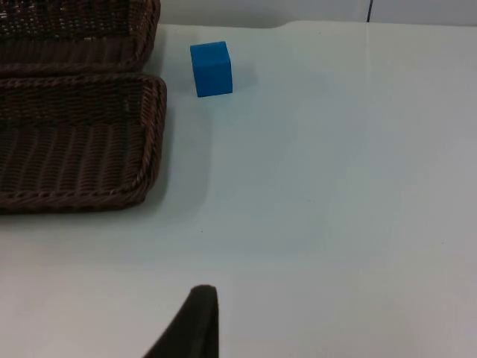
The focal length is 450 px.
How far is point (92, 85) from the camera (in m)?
0.547
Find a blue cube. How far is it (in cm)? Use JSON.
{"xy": [211, 68], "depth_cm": 58.4}
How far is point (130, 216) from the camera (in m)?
0.489
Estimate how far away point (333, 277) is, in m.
0.432
